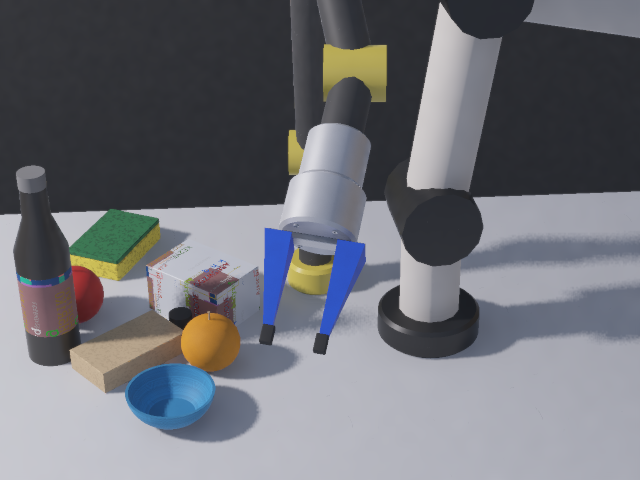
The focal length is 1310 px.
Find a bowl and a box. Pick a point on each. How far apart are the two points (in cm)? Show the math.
Bowl: at (170, 395), depth ≈ 141.8 cm
Box: at (127, 350), depth ≈ 145.5 cm
Offset in the image plane ≈ 6.9 cm
Depth offset = 145.5 - 141.8 = 3.7 cm
Distance = √(offset in the image plane² + depth offset²) = √(6.9² + 3.7²) = 7.8 cm
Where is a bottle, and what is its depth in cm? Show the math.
Location: (44, 275)
Edges: (16, 269), (70, 262)
Size in the image = √((70 - 16)² + (269 - 262)²) = 54 px
Real size ≈ 5.8 cm
Depth = focal length × real size / size in the image = 1310 × 5.8 / 54 = 140.7 cm
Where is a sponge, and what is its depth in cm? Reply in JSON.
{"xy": [115, 243], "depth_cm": 164.4}
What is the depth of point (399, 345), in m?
1.483
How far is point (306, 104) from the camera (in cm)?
144.8
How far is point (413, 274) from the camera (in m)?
1.457
